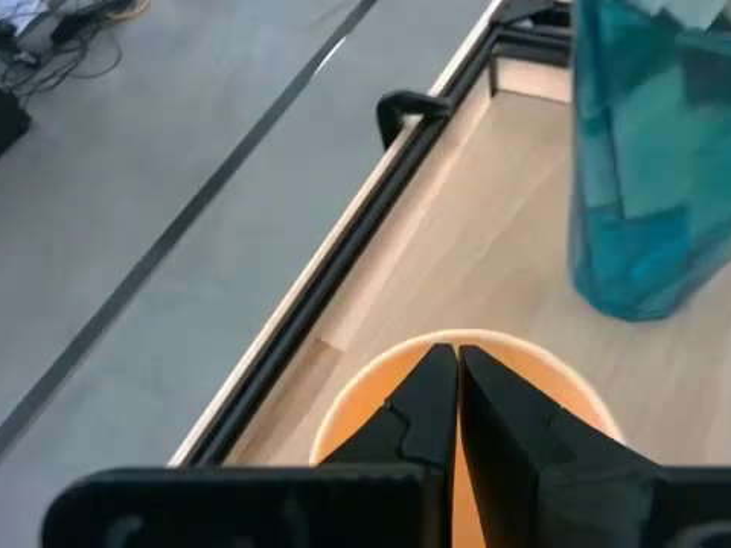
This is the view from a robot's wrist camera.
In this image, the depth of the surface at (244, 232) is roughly 1.68 m.
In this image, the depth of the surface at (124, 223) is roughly 1.85 m.
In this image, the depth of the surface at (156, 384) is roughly 1.47 m.
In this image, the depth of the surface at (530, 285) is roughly 0.24 m.
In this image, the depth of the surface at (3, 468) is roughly 1.46 m.
